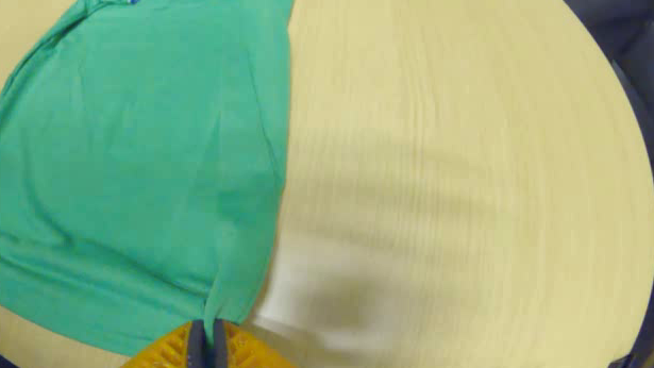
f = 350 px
**Question:** Which is closer to the camera if you compare the spot at pixel x=55, y=358 and the spot at pixel x=172, y=66?
**Answer:** That would be the spot at pixel x=55, y=358.

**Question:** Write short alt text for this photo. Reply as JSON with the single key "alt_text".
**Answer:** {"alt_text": "A robot gripper with orange fingers at the edge of a green piece of fabric on a pale wooden table"}

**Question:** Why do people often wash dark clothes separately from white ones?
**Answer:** So the dye doesn't stain the whites

**Question:** Which sits further from the lens, the spot at pixel x=64, y=291 or the spot at pixel x=24, y=154?
**Answer:** The spot at pixel x=24, y=154 is deeper.

**Question:** Estimate depth: the table seen at x=462, y=159.
**Answer:** The camera is 8.4 inches from the table seen at x=462, y=159.

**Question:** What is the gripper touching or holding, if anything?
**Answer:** The edge of the green cloth

**Question:** From the camera, how far is the shirt seen at x=143, y=138?
**Answer:** 8.0 inches from the camera.

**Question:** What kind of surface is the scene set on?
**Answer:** A light wood-grain tabletop with a curved edge

